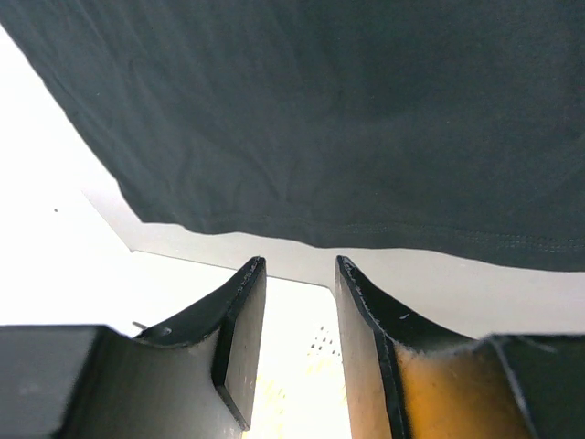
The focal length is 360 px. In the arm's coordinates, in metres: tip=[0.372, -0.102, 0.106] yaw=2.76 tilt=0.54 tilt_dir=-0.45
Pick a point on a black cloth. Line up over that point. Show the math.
Black cloth: at (375, 123)
Going straight down, the gripper lands at: (379, 157)
Error right in the picture ≈ -0.005 m
Error up in the picture ≈ 0.018 m
Picture right, in the arm's axes = (cos(yaw), sin(yaw)) = (cos(2.76), sin(2.76)) = (-0.928, 0.372)
Picture up, in the arm's axes = (-sin(yaw), cos(yaw)) = (-0.372, -0.928)
Move = error right × picture right + error up × picture up = -0.005 × (-0.928, 0.372) + 0.018 × (-0.372, -0.928) = (-0.002, -0.019) m
Target = tip + move = (0.372, -0.102) + (-0.002, -0.019) = (0.370, -0.121) m
Length of the move = √((-0.002)² + (-0.019)²) = 0.019 m
Lined up before the move (within 0.02 m)? 0.019 < 0.02, so yes
